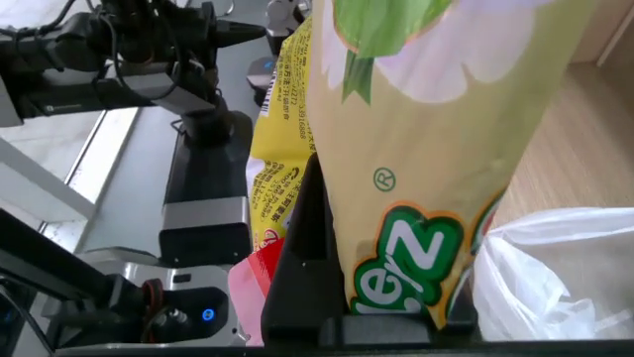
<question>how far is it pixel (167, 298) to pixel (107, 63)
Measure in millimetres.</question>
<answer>342</answer>
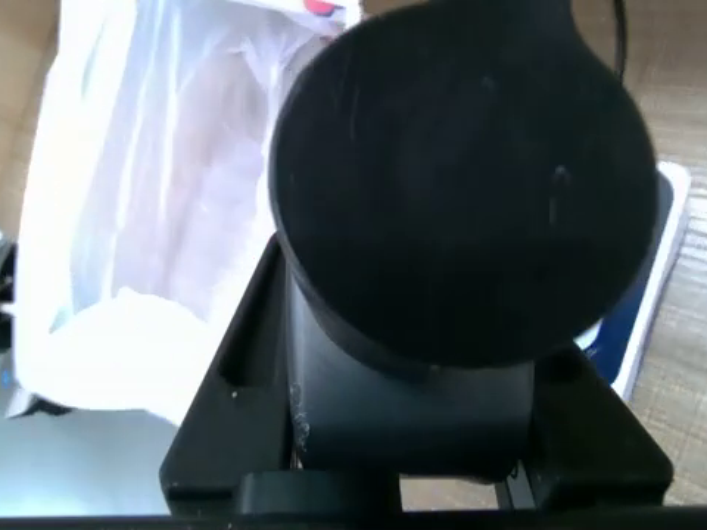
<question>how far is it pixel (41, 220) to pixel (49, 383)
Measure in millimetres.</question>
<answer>113</answer>
